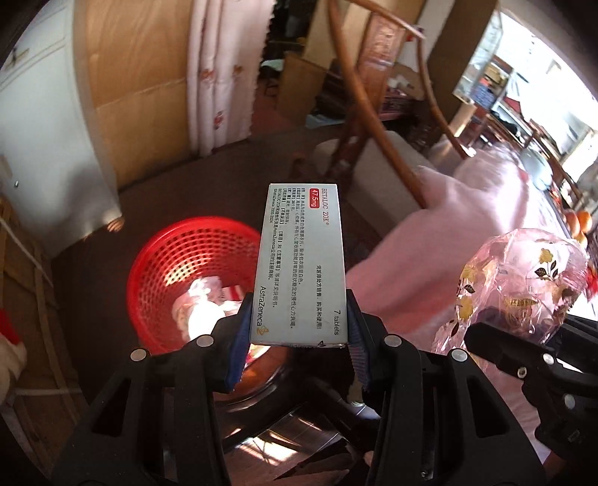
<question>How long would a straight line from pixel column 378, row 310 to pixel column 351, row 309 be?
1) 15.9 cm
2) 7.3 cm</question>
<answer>1)</answer>
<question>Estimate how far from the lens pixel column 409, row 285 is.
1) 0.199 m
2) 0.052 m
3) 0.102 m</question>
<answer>1)</answer>
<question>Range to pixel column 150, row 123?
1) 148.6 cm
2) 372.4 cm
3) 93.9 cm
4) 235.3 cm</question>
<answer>3)</answer>
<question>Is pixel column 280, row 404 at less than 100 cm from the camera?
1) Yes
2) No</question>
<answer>1)</answer>
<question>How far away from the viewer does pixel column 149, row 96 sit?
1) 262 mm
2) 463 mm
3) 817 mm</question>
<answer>3)</answer>
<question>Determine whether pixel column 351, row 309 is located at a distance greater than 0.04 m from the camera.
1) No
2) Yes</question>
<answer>2)</answer>
